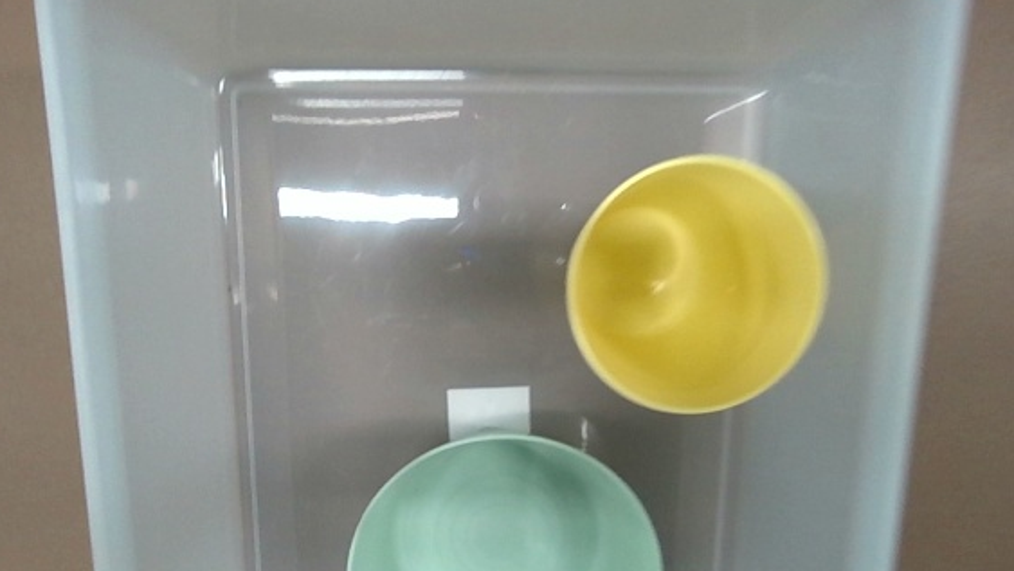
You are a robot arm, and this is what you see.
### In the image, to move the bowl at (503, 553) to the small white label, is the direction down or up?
up

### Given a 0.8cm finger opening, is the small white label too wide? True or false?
true

